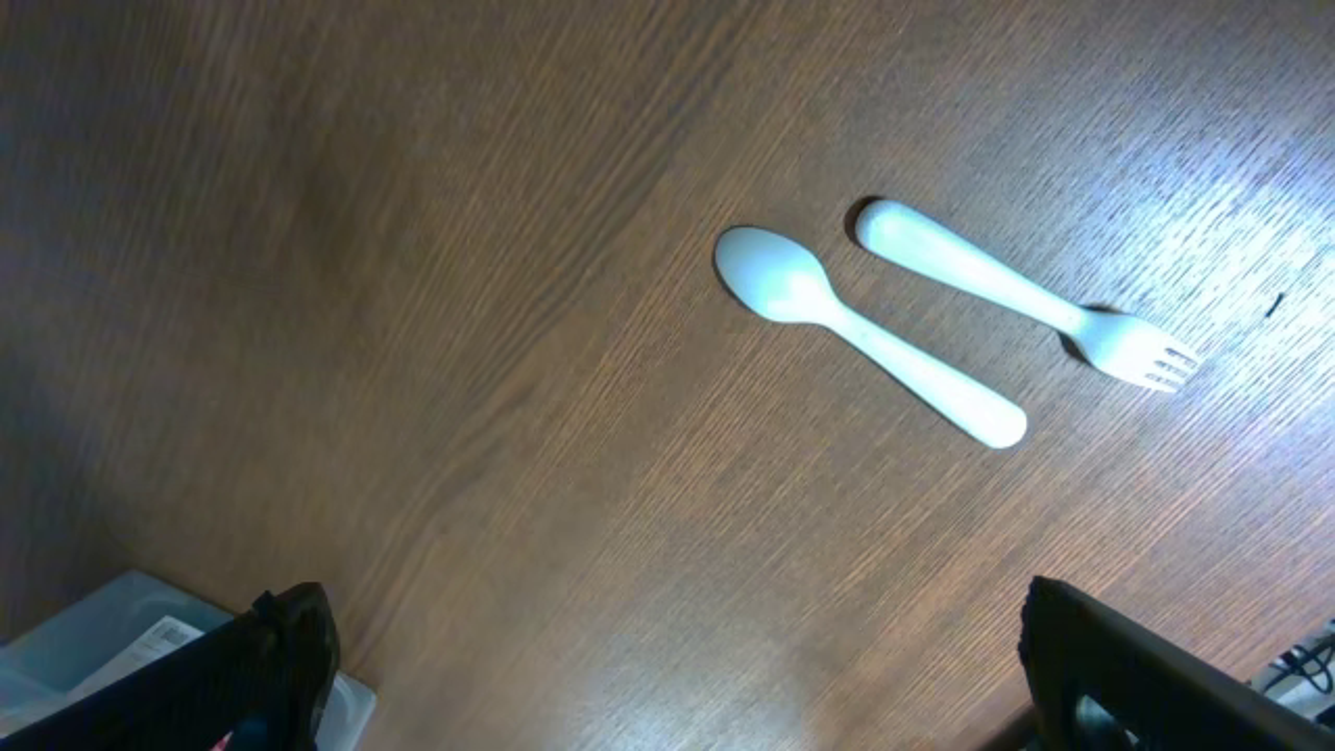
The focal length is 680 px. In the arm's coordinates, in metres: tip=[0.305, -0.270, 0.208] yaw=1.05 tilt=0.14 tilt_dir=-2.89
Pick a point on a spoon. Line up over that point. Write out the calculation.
Spoon: at (772, 272)
Where the gripper would land: (712, 295)
Gap right in the picture ≈ 0.025 m
Gap up in the picture ≈ 0.012 m
Picture right, in the arm's axes = (cos(yaw), sin(yaw)) = (cos(1.05), sin(1.05)) = (0.498, 0.867)
Picture up, in the arm's axes = (-sin(yaw), cos(yaw)) = (-0.867, 0.498)
Move = gap right × picture right + gap up × picture up = 0.025 × (0.498, 0.867) + 0.012 × (-0.867, 0.498) = (0.002, 0.028) m
New position = tip + move = (0.305, -0.270) + (0.002, 0.028) = (0.307, -0.242) m
Distance to move = √(0.002² + 0.028²) = 0.028 m
Lined up to begin with (within 0.02 m)? 0.028 ≥ 0.02, so no
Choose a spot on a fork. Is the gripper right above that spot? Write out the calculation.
Fork: at (1133, 351)
Where the gripper would land: (712, 295)
Gap right in the picture ≈ 0.175 m
Gap up in the picture ≈ -0.017 m
Picture right, in the arm's axes = (cos(yaw), sin(yaw)) = (cos(1.05), sin(1.05)) = (0.498, 0.867)
Picture up, in the arm's axes = (-sin(yaw), cos(yaw)) = (-0.867, 0.498)
Move = gap right × picture right + gap up × picture up = 0.175 × (0.498, 0.867) + (-0.017) × (-0.867, 0.498) = (0.102, 0.143) m
New position = tip + move = (0.305, -0.270) + (0.102, 0.143) = (0.407, -0.127) m
Distance to move = √(0.102² + 0.143²) = 0.176 m
Lined up (within 0.02 m)? 0.176 ≥ 0.02, so no
